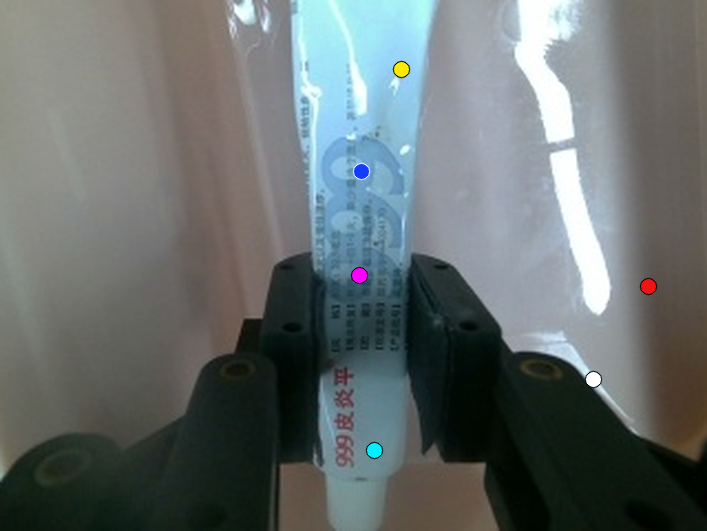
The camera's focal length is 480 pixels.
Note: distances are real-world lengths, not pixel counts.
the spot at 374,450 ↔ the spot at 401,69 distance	7.8 cm
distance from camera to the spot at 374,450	10.7 cm
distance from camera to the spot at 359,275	9.4 cm
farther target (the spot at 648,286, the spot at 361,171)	The spot at 648,286
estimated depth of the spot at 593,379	17.8 cm
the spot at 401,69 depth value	8.4 cm
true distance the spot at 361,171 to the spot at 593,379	13.6 cm
